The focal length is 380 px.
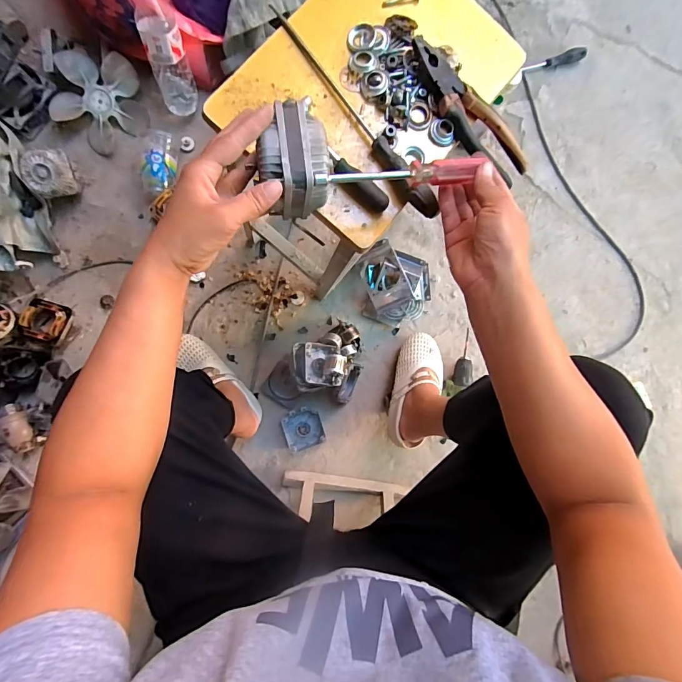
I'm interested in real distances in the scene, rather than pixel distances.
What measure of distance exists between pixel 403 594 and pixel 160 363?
267mm

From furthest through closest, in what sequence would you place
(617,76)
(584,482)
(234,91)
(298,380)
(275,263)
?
(617,76) > (275,263) > (298,380) > (234,91) > (584,482)

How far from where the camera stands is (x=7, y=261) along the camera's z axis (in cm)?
72.0

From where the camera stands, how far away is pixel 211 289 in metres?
0.836

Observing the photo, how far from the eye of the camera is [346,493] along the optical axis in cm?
84.9

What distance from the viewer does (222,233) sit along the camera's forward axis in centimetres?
31.0

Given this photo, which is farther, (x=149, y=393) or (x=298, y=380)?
(x=298, y=380)

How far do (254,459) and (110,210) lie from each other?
2.067 ft

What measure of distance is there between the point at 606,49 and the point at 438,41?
770 mm

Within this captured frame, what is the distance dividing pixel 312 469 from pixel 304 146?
0.685 m

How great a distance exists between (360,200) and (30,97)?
794 millimetres

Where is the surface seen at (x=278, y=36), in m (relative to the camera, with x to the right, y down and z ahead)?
(-0.069, -0.334, 0.415)

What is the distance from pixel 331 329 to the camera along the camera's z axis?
0.848m

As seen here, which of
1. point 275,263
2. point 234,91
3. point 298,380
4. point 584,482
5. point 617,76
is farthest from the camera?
point 617,76

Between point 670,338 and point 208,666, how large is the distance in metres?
1.155

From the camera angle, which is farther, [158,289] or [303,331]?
[303,331]

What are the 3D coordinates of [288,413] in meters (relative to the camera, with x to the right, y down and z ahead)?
(-0.114, 0.157, 0.825)

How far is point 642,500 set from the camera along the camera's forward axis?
0.291 m

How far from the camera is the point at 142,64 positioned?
76.9 cm

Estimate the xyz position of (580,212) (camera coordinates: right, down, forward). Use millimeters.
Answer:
(578, -311, 912)

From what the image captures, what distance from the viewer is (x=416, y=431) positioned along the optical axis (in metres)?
0.740

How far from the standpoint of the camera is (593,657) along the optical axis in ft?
0.751
